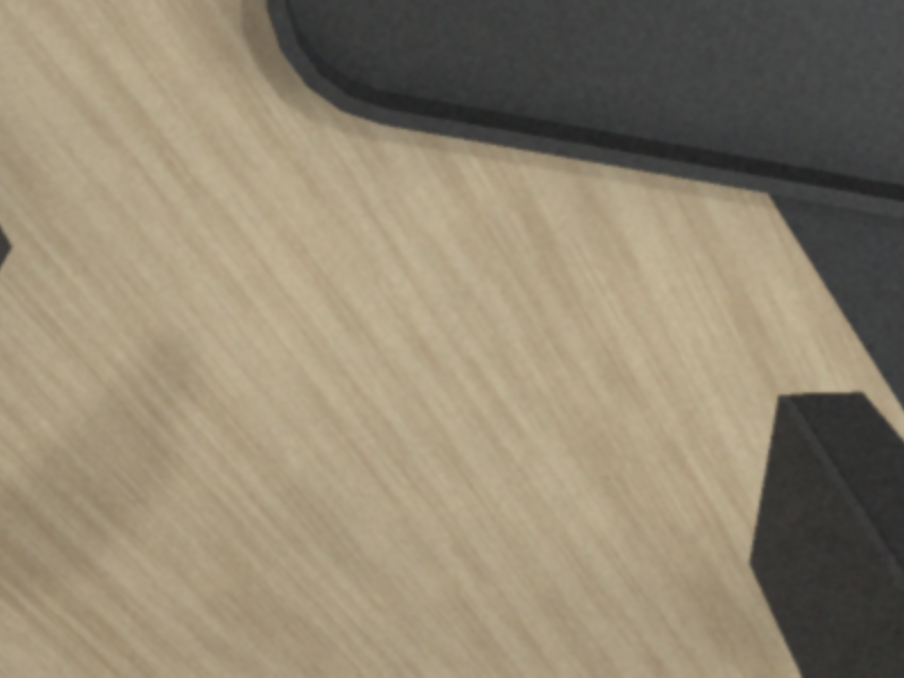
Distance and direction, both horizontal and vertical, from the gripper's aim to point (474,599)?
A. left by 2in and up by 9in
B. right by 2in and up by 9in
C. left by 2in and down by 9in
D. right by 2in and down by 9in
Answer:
D.
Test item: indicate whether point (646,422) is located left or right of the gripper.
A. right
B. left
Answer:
A.
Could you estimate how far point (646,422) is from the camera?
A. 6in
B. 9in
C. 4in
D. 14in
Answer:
D.
